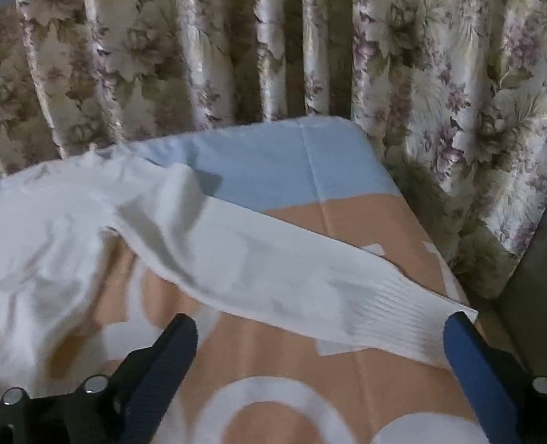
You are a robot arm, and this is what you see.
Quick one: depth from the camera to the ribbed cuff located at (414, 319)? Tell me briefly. Around 22.9 cm.
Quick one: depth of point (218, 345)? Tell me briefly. Around 23.9 cm.
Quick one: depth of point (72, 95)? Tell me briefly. Around 69.2 cm.
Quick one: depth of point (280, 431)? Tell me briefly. Around 18.2 cm.
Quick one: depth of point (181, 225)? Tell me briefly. Around 34.5 cm.
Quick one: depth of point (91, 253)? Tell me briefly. Around 32.5 cm.
